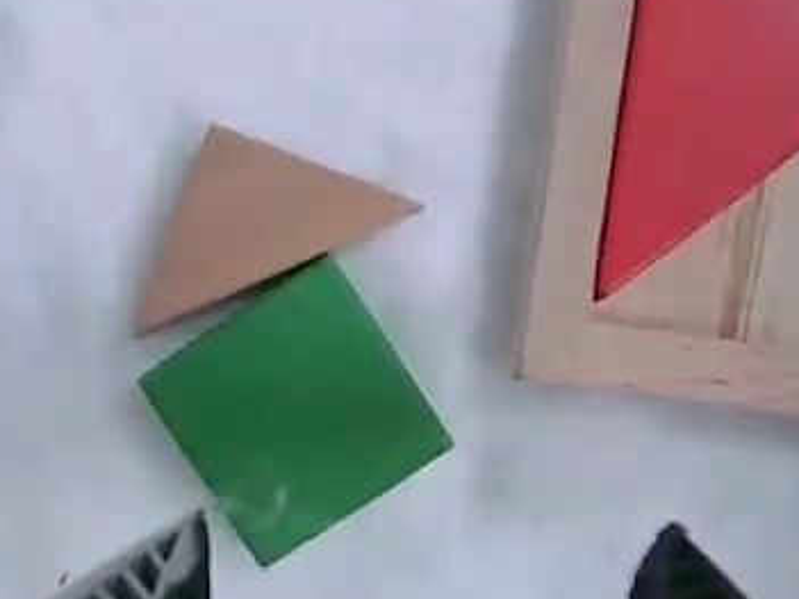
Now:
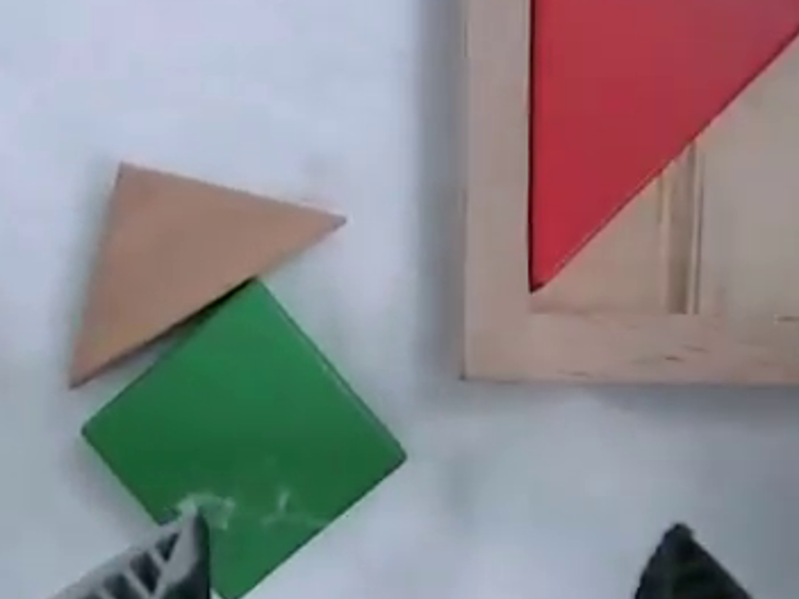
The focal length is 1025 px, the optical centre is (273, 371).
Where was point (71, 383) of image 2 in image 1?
[133, 334]
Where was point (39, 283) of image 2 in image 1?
[112, 232]
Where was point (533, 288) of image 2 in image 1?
[597, 298]
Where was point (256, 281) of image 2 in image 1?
[328, 256]
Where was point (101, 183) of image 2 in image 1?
[187, 142]
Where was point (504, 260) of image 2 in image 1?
[572, 267]
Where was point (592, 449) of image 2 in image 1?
[628, 460]
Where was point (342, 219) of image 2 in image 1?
[420, 206]
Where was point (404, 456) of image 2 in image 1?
[450, 444]
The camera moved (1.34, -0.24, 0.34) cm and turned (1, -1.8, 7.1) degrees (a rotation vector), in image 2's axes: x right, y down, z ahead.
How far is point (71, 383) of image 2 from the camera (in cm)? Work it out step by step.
Match in image 1: (133, 334)
Lens distortion: small
Corrected for the turn = (133, 334) rotated by (-1, 1.8, -7.1) degrees = (163, 367)
Disparity in x = 163 - 71 = 92 px
Pixels from centre = 163 - 273 = -110 px
Depth = (focal length * move right - pixels from centre * move ahead) / disparity = (1025 * 1.34 - (-110) * 0.34) / 92 = (1373.5 - (-37.4)) / 92 = 1410.9 / 92 = 15.3 cm
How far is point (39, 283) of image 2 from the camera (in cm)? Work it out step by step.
Match in image 1: (112, 232)
Lens distortion: small
Corrected for the turn = (112, 232) rotated by (-1, 1.8, -7.1) degrees = (130, 270)
Disparity in x = 130 - 39 = 91 px
Pixels from centre = 130 - 273 = -143 px
Depth = (focal length * move right - pixels from centre * move ahead) / disparity = (1025 * 1.34 - (-143) * 0.34) / 91 = (1373.5 - (-48.62)) / 91 = 1422.12 / 91 = 15.6 cm
